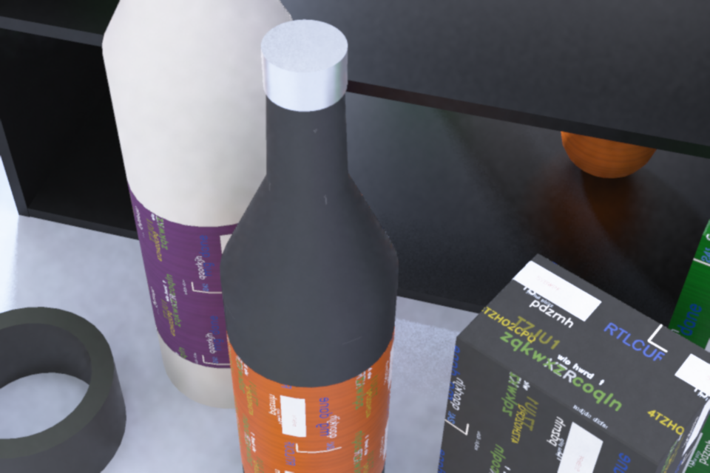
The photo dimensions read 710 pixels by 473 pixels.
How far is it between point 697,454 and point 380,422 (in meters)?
0.181

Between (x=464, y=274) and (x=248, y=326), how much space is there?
27.4 centimetres

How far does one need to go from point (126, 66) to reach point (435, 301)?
288 mm

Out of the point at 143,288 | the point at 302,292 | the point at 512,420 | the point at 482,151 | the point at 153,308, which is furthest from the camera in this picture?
the point at 482,151

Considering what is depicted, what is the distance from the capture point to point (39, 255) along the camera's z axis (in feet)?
2.310

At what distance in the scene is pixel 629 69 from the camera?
57.8cm

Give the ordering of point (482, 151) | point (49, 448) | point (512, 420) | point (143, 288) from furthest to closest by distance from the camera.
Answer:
point (482, 151)
point (143, 288)
point (49, 448)
point (512, 420)

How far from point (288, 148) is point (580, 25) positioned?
27.8 cm

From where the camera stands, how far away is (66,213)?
71.9 cm

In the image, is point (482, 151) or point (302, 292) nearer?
point (302, 292)

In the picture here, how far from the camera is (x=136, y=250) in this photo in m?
0.709

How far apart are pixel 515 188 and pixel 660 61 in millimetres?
180

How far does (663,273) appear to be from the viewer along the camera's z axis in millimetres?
691

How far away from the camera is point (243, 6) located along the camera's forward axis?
1.481 feet

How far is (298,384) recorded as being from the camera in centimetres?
45.4

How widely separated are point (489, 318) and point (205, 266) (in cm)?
15.1

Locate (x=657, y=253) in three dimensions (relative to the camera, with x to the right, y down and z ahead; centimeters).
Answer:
(19.9, 1.1, 70.2)

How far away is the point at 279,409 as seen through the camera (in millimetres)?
471

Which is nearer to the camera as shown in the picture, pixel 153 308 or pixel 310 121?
pixel 310 121

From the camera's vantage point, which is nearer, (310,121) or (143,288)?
(310,121)

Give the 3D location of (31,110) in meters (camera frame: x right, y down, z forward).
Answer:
(-0.212, -0.082, 0.699)

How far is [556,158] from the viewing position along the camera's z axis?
30.06 inches

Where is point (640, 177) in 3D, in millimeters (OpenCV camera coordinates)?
(201, -42, 752)
